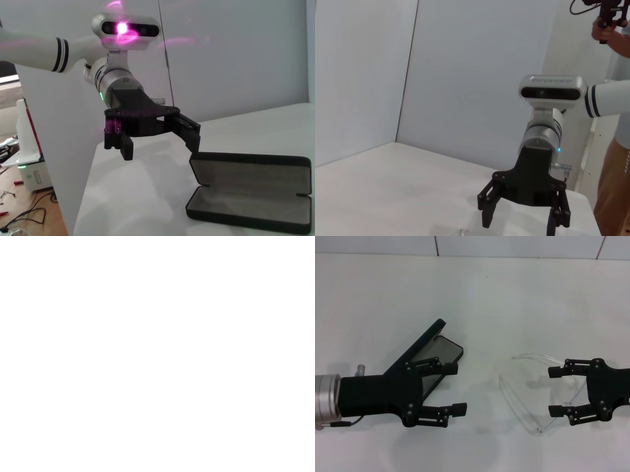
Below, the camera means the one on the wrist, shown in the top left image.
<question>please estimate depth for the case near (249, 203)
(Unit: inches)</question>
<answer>17.1 in</answer>
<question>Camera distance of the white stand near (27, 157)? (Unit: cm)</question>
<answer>195.9 cm</answer>
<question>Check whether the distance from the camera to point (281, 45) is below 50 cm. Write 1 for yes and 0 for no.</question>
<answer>0</answer>
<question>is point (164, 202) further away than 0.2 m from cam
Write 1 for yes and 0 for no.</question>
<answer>1</answer>
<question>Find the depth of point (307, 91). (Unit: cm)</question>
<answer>80.8 cm</answer>
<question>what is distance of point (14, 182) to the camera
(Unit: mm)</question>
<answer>2238 mm</answer>
